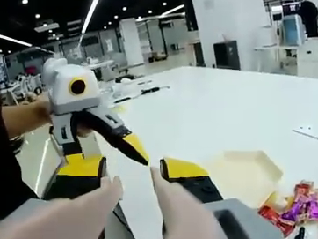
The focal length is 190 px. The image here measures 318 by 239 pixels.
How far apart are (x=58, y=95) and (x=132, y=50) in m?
4.962

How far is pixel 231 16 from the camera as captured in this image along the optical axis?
2.458m

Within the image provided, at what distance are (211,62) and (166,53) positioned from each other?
2.038m

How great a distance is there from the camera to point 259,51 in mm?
2716

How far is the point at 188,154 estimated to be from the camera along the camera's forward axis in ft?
1.913

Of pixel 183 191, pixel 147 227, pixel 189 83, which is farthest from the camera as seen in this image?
pixel 189 83

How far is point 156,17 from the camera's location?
4.587m

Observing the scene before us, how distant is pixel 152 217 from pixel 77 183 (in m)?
0.353

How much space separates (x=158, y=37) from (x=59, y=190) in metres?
5.282

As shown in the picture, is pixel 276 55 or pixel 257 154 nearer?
pixel 257 154

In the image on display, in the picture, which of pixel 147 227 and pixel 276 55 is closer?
pixel 147 227

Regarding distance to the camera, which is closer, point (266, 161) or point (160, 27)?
point (266, 161)

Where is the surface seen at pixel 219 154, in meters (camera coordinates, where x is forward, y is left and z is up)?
(0.548, -0.188, -0.110)

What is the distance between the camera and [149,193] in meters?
0.452

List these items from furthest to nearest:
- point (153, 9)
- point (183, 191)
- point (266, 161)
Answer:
point (153, 9) → point (266, 161) → point (183, 191)

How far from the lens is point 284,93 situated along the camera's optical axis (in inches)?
31.40

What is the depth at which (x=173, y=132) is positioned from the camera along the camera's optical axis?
0.732 meters

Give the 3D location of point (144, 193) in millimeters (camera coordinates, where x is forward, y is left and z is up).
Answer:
(455, 31, -192)

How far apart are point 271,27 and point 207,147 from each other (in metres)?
2.524

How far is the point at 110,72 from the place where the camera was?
16.839ft

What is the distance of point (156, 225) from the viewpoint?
0.357 m

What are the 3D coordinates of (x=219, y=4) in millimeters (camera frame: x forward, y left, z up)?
(2513, -1075, 1776)

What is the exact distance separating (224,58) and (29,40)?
497.1 centimetres
